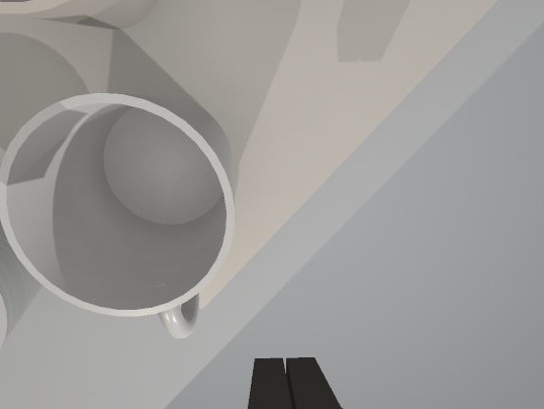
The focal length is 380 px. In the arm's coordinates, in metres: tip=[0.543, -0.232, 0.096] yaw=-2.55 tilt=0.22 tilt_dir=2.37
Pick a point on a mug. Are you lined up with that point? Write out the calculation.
Mug: pixel (121, 203)
Spot straight below the gripper: (257, 235)
Gap right in the image ≈ -0.086 m
Gap up in the image ≈ 0.026 m
Image right, in the arm's axes = (cos(yaw), sin(yaw)) = (cos(-2.55), sin(-2.55)) = (-0.830, -0.558)
Image up, in the arm's axes = (-sin(yaw), cos(yaw)) = (0.558, -0.830)
Move = gap right × image right + gap up × image up = -0.086 × (-0.830, -0.558) + 0.026 × (0.558, -0.830) = (0.086, 0.026) m
New position = tip + move = (0.543, -0.232) + (0.086, 0.026) = (0.629, -0.206) m
Distance to move = √(0.086² + 0.026²) = 0.090 m
Lined up (within 0.02 m)? 0.090 ≥ 0.02, so no
